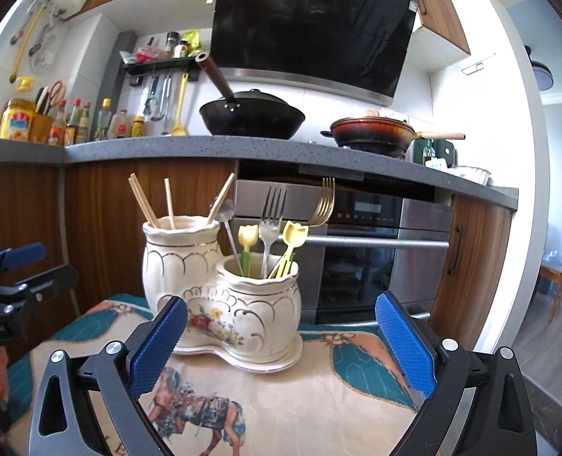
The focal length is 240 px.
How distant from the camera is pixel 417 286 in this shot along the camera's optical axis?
1.862 feet

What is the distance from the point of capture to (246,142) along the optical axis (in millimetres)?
426

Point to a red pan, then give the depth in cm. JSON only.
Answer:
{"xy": [370, 132], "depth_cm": 68.0}

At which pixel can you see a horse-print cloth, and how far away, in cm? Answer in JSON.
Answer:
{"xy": [302, 391], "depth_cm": 19.3}

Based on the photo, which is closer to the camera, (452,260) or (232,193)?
(232,193)

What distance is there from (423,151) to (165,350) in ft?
3.741

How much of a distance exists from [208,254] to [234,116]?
530 millimetres

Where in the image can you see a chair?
(561, 269)

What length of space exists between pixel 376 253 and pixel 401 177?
190 millimetres

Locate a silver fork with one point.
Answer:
[273, 215]

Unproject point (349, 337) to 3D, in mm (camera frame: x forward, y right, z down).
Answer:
(290, 93, 151)

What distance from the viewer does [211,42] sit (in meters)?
0.758

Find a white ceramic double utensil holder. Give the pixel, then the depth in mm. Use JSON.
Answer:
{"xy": [221, 285], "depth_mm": 208}

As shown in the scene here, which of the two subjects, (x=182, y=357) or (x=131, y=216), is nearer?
(x=182, y=357)

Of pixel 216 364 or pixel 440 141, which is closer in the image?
pixel 216 364

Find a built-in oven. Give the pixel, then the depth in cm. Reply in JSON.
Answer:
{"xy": [378, 253], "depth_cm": 53.3}

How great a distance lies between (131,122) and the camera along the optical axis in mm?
829

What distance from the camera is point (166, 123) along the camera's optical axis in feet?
2.943

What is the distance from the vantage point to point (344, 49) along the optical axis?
2.634 ft

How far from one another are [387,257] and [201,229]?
47.7 centimetres

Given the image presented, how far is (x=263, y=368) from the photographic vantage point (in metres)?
0.202

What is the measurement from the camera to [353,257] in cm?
52.6

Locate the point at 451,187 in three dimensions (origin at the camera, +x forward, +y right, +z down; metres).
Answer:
(0.501, 0.452, -0.111)
